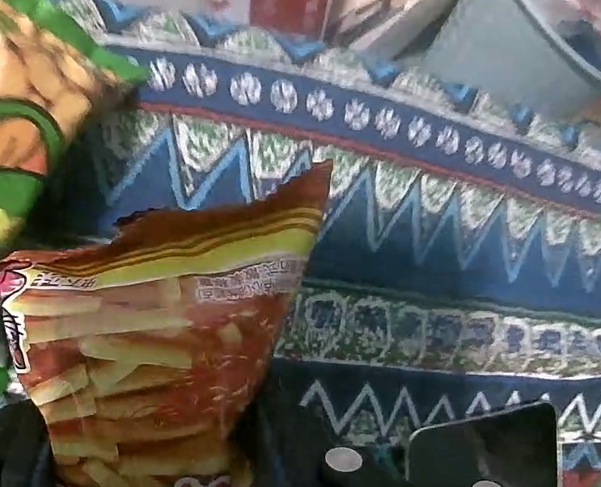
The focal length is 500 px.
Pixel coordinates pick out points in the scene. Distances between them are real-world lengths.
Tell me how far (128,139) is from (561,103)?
20.87 inches

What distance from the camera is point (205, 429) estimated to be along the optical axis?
86 millimetres

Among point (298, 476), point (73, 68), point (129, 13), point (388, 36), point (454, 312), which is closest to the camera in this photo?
point (298, 476)

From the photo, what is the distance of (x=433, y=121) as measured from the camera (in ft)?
0.647

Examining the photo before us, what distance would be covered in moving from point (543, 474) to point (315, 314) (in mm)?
125

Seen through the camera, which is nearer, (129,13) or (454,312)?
(129,13)

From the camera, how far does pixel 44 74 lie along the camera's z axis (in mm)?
117

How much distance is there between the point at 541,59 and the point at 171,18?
1.489ft

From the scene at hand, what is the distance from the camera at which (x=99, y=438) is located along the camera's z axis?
79mm

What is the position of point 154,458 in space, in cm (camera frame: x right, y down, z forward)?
(-2.5, 4.0, 8.3)

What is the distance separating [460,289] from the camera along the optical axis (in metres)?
0.201

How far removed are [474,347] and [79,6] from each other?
0.208 meters

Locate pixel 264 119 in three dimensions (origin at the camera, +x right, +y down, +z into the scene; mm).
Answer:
(-12, -45, 176)

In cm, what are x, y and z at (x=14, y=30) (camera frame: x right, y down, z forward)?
(-7.7, -6.2, 11.5)

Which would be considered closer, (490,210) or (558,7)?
(490,210)

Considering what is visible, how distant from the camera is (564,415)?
190 millimetres

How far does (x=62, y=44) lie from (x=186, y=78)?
4.7cm

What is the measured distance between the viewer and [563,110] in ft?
1.726

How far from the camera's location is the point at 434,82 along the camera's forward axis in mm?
204

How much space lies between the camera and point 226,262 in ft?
0.297

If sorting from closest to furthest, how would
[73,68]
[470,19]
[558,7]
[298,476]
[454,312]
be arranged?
[298,476]
[73,68]
[454,312]
[558,7]
[470,19]

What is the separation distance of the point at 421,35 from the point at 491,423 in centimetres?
59.3

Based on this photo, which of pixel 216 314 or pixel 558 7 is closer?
pixel 216 314
